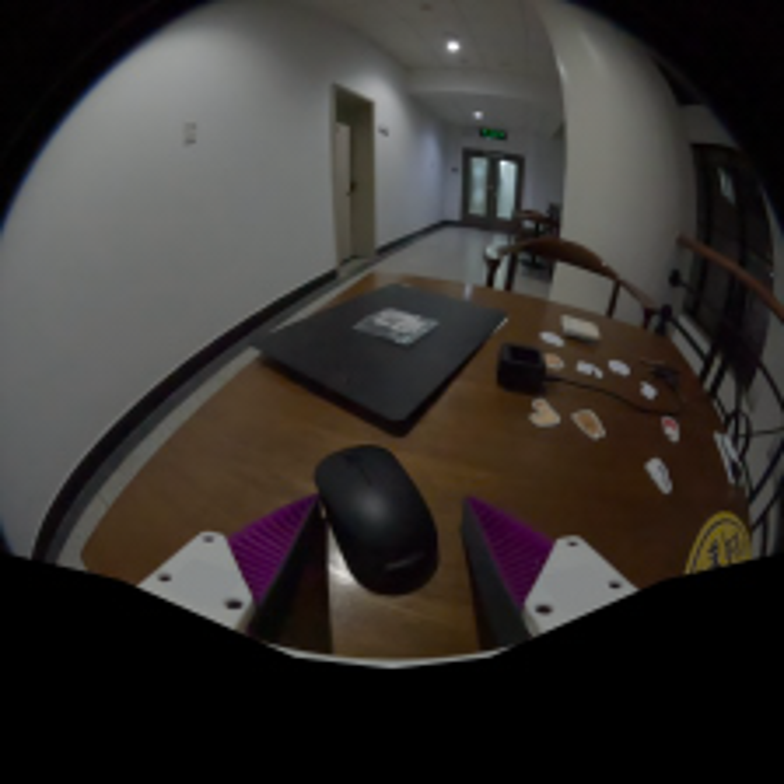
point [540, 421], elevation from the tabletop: 0.0 inches.
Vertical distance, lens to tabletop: 7.6 inches.
